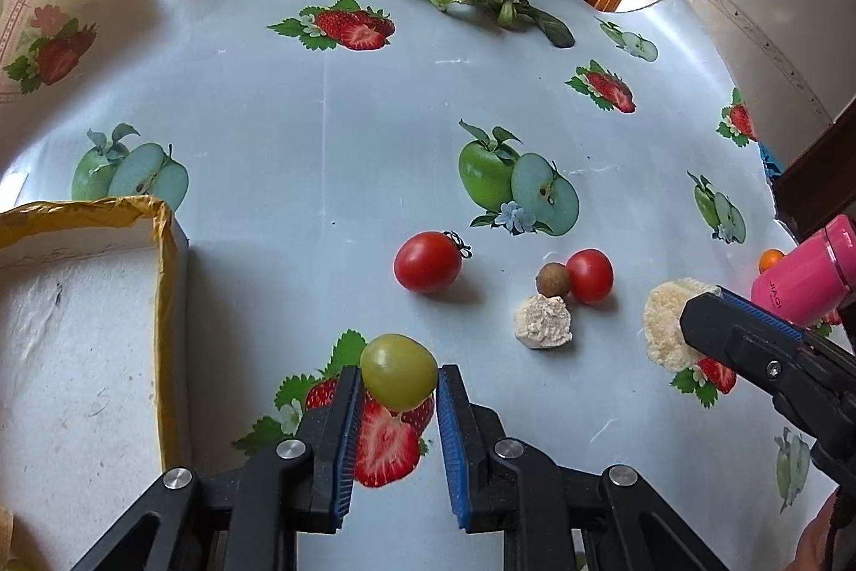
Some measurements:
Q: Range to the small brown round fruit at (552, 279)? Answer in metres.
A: It's roughly 0.197 metres from the lens.
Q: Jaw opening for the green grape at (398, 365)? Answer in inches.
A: Close to 1.0 inches.
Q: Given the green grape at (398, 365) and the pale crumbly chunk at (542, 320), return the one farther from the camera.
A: Looks like the pale crumbly chunk.
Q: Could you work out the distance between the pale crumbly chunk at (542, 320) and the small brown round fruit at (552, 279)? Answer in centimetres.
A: Roughly 2.5 centimetres.
